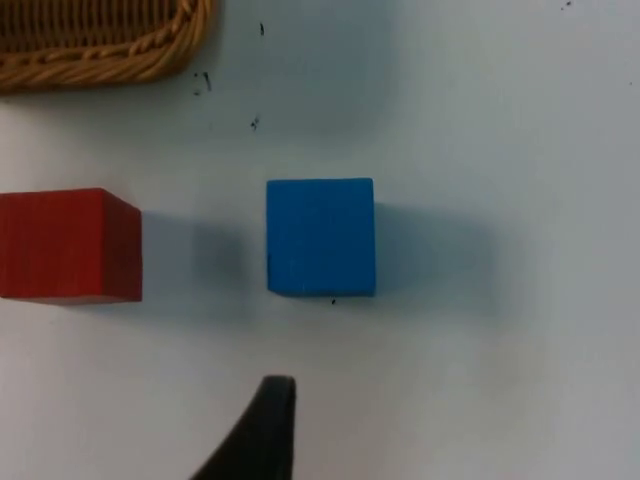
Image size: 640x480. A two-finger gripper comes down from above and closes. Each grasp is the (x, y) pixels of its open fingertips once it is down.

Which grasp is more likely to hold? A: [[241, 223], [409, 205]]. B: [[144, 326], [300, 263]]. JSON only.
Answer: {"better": "A", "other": "finger_hits_object"}

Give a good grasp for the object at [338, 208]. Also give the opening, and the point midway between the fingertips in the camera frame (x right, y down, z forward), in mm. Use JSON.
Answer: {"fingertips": [[255, 244], [396, 242]], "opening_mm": 71, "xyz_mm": [3, -7, 304]}

